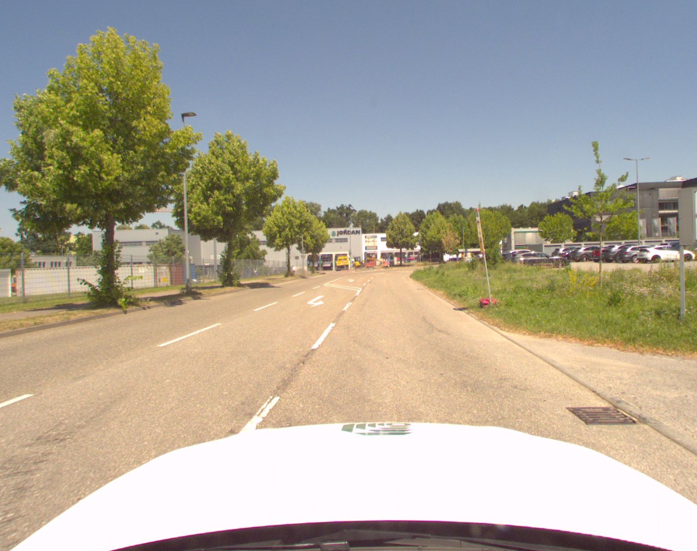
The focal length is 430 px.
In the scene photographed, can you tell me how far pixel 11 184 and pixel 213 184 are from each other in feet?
33.3

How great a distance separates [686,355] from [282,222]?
3544 cm

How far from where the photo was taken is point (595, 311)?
9210 mm

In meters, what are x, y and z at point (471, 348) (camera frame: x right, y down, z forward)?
(2.12, 1.24, 7.24)

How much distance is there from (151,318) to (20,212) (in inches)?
241

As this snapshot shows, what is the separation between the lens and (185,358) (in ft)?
23.3

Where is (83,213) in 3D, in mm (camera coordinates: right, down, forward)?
(-7324, -1716, 12251)

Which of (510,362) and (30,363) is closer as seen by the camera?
(510,362)

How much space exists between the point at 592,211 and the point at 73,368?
12.9m

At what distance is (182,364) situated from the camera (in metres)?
6.74

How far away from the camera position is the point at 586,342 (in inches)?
286

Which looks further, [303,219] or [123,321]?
[303,219]

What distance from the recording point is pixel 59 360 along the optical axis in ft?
23.9

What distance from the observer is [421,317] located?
1165cm

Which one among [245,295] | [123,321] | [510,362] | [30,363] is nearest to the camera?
[510,362]

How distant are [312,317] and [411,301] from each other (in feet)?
18.0

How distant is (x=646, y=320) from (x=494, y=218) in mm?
70829

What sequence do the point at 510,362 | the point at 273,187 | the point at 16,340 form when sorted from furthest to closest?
the point at 273,187 > the point at 16,340 > the point at 510,362

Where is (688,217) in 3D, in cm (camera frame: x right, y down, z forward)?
(607, -101, 724)

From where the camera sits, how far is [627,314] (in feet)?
28.0

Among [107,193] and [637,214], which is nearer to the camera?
[637,214]

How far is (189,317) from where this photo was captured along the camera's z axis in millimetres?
12791

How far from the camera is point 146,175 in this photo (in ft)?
50.2
